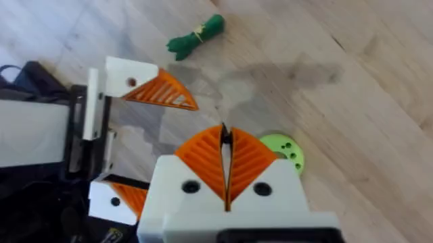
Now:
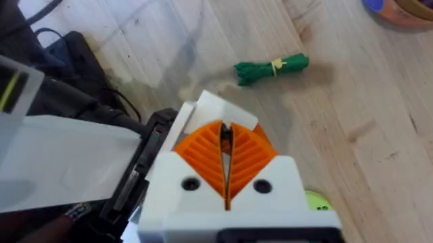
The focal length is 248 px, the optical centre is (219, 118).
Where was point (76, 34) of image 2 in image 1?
[32, 63]
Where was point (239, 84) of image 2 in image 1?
[177, 58]
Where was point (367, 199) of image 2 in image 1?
[323, 125]
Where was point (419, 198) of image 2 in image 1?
[370, 109]
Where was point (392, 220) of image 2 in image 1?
[353, 137]
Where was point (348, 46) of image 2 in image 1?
out of view
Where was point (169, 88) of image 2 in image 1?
hidden
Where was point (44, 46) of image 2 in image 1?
[10, 81]
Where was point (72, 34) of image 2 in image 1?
[28, 64]
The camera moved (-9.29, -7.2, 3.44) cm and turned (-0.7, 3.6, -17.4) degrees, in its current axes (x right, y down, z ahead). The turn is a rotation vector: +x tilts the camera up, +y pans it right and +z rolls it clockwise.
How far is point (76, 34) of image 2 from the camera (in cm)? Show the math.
In image 1: (32, 63)
Lens distortion: small
Corrected for the turn = (32, 63) rotated by (0.7, -3.6, 17.4) degrees = (33, -2)
Parallax in x = 33 - 76 = -43 px
Pixels from centre = 33 - 219 = -186 px
Depth = (focal length × move right - pixels from centre × move ahead) / parallax = (248 × (-9.29) - (-186) × 3.44) / (-43) = (-2303.92 - (-639.84)) / (-43) = -1664.08 / (-43) = 38.7 cm
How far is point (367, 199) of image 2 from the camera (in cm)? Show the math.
In image 1: (323, 125)
Lens distortion: small
Corrected for the turn = (323, 125) rotated by (0.7, -3.6, 17.4) degrees = (299, 150)
Parallax in x = 299 - 367 = -68 px
Pixels from centre = 299 - 219 = 80 px
Depth = (focal length × move right - pixels from centre × move ahead) / parallax = (248 × (-9.29) - 80 × 3.44) / (-68) = (-2303.92 - 275.2) / (-68) = -2579.12 / (-68) = 37.9 cm
